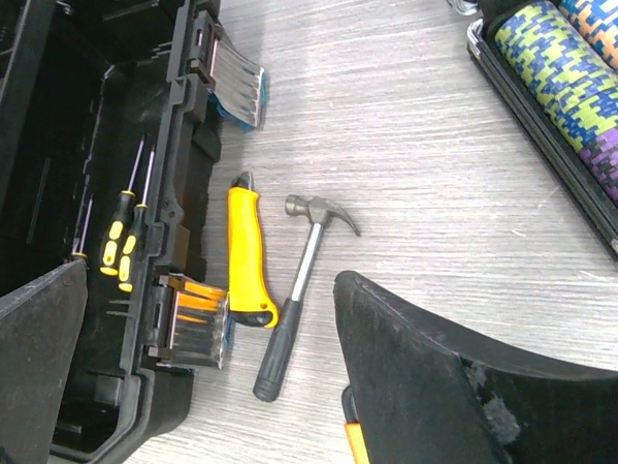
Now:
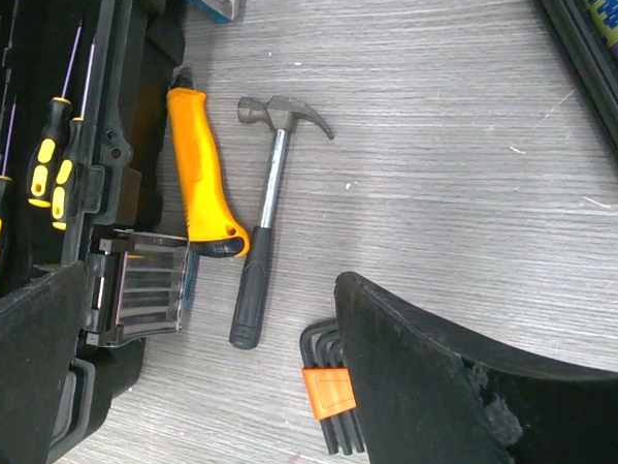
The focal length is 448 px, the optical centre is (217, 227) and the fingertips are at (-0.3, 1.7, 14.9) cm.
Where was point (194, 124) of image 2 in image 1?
[246, 216]
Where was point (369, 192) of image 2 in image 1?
[396, 269]
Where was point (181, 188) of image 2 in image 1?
[228, 267]
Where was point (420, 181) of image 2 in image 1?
[439, 260]
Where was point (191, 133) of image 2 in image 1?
[243, 223]
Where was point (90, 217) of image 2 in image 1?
[152, 260]
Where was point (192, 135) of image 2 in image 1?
[243, 225]
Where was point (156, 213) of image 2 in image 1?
[201, 275]
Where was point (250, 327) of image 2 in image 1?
[272, 382]
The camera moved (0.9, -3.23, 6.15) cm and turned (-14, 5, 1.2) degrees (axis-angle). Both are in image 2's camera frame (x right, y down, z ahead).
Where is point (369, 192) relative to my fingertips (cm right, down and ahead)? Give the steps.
Match in image 1: (396, 269)
Lens distortion: small
Corrected for the turn = (396, 269) rotated by (14, -5, -1.2) degrees = (353, 156)
Shift in y = 156 − 192 = -36 px
Pixels from centre = 156 − 227 = -71 px
Depth = (focal length × move down − pixels from centre × move ahead) ÷ shift = (448 × (-3.23) − (-71) × 6.15) ÷ (-36) = (-1447.04 − (-436.65)) ÷ (-36) = -1010.39 ÷ (-36) = 28.1 cm
Right of the camera = (x − centre x) × depth ÷ focal length = (369 − 217) × 28.1 ÷ 448 = 9.5 cm
Down from the camera = (y − centre y) × depth ÷ focal length = (192 − 227) × 28.1 ÷ 448 = -2.2 cm
Offset = (right, down, depth) − fingertips = (9.5, -2.2, 28.1) − (-0.3, 1.7, 14.9) = (9.8, -3.9, 13.2) cm
Between the fingers? no
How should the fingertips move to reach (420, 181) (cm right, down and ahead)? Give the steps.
Match in image 1: (439, 260)
Lens distortion: small
Corrected for the turn = (439, 260) rotated by (14, -5, -1.2) degrees = (394, 146)
Shift in y = 146 − 181 = -35 px
Pixels from centre = 146 − 227 = -81 px
Depth = (focal length × move down − pixels from centre × move ahead) ÷ shift = (448 × (-3.23) − (-81) × 6.15) ÷ (-35) = (-1447.04 − (-498.15)) ÷ (-35) = -948.89 ÷ (-35) = 27.1 cm
Right of the camera = (x − centre x) × depth ÷ focal length = (420 − 217) × 27.1 ÷ 448 = 12.3 cm
Down from the camera = (y − centre y) × depth ÷ focal length = (181 − 227) × 27.1 ÷ 448 = -2.8 cm
Offset = (right, down, depth) − fingertips = (12.3, -2.8, 27.1) − (-0.3, 1.7, 14.9) = (12.6, -4.5, 12.2) cm
Between the fingers? no
